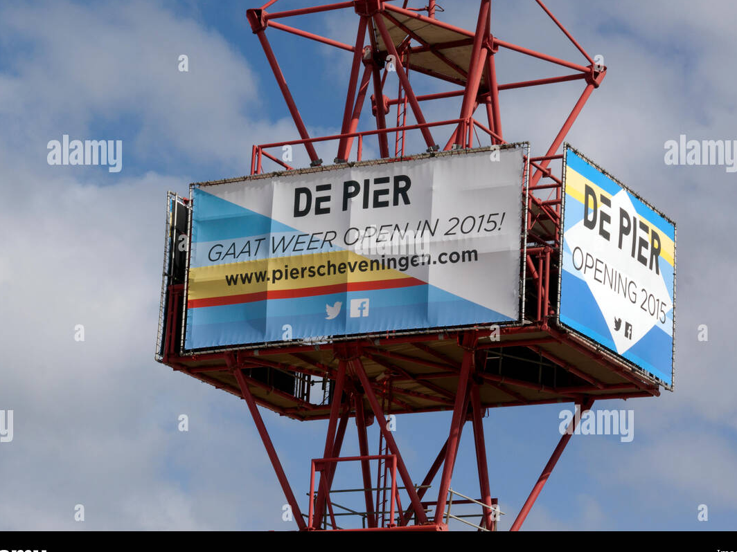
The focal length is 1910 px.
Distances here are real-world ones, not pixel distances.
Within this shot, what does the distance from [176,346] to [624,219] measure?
53.3ft

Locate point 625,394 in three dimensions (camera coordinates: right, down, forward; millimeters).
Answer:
(9161, 4241, 68142)

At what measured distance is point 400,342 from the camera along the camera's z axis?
2491 inches

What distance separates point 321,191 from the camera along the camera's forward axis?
214 feet

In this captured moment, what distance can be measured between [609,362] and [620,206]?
18.2ft

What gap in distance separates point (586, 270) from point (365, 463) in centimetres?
1217

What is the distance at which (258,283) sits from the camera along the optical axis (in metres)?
65.6

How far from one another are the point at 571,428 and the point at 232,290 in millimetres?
13056

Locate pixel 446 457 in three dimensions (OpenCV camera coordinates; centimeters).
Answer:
(260, 606, 6369)

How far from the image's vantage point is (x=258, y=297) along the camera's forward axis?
65364mm

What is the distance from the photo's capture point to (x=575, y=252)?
207ft

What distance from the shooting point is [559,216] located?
63115mm

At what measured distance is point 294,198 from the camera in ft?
216

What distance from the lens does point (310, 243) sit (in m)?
65.0

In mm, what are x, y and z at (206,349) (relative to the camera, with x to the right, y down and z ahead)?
(-5583, 2547, 66074)

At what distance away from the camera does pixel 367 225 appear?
6419 centimetres

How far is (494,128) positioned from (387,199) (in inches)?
329

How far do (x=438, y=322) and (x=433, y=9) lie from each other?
14663 mm
